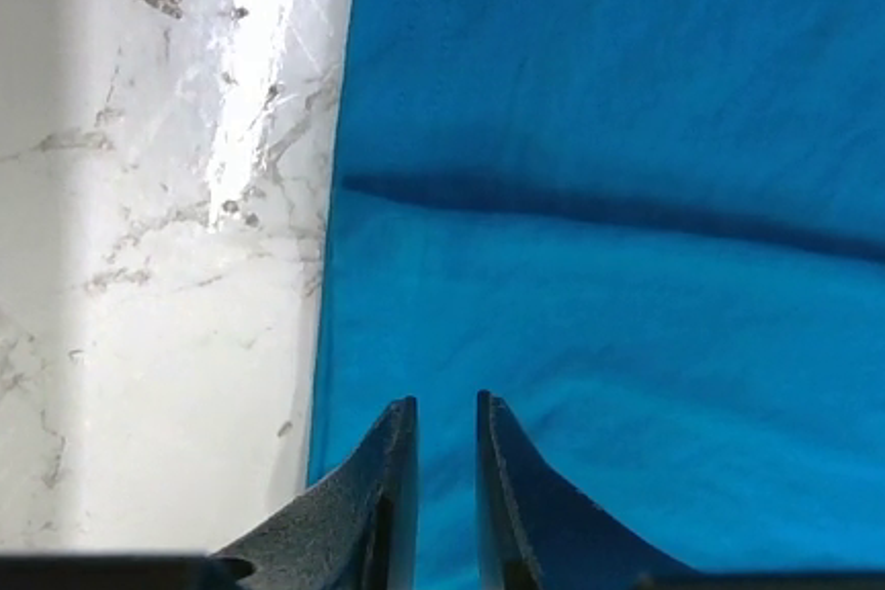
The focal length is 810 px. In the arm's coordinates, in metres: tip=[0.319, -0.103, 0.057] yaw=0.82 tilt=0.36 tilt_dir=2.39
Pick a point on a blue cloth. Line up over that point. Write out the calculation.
Blue cloth: pixel (715, 146)
Spot straight below the gripper: (445, 301)
Error right in the image ≈ 0.057 m
Error up in the image ≈ 0.038 m
Image right, in the arm's axes = (cos(yaw), sin(yaw)) = (cos(0.82), sin(0.82)) = (0.682, 0.731)
Image up, in the arm's axes = (-sin(yaw), cos(yaw)) = (-0.731, 0.682)
Move = error right · image right + error up · image up = 0.057 · (0.682, 0.731) + 0.038 · (-0.731, 0.682) = (0.011, 0.068) m
New position = tip + move = (0.319, -0.103) + (0.011, 0.068) = (0.330, -0.035) m
Length of the move = √(0.011² + 0.068²) = 0.069 m
Lined up to begin with (within 0.02 m)? 0.069 ≥ 0.02, so no
